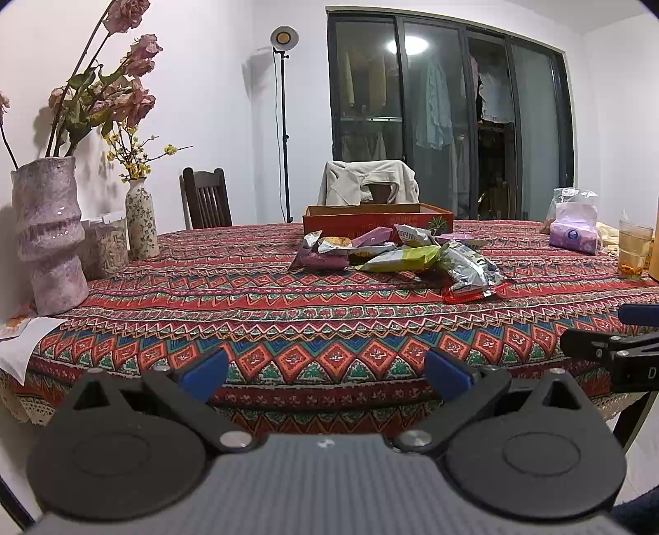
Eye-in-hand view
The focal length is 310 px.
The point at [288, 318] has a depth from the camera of thirty-three centimetres.
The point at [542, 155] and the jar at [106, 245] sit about three hundred four centimetres from each other.
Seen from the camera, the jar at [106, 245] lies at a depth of forty-nine centimetres.
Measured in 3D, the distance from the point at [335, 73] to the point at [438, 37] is ninety-nine centimetres.
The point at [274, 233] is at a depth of eighty-two centimetres.
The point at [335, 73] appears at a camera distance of one hundred ninety-eight centimetres.
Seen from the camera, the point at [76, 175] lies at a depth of forty-eight centimetres.
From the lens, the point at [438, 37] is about one hundred eighty-eight centimetres away.
